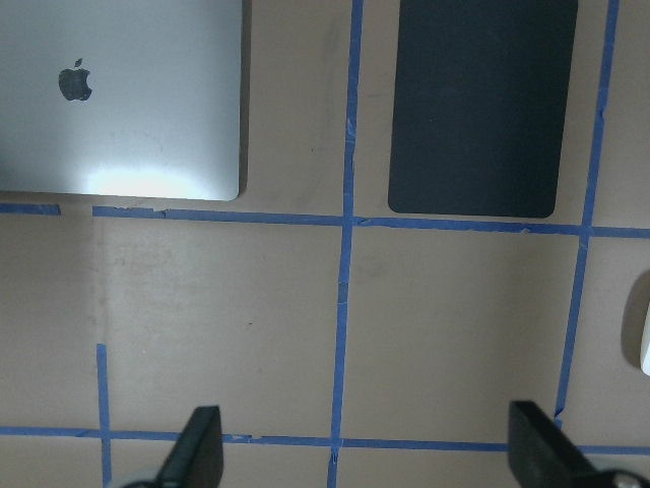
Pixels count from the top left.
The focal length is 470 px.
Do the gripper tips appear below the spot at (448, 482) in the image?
no
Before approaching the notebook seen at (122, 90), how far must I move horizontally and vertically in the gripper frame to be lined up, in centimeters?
left: 20.4 centimeters, up: 17.4 centimeters
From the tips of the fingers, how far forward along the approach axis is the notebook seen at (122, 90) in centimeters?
29.4 centimeters
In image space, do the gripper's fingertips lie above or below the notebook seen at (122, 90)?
below
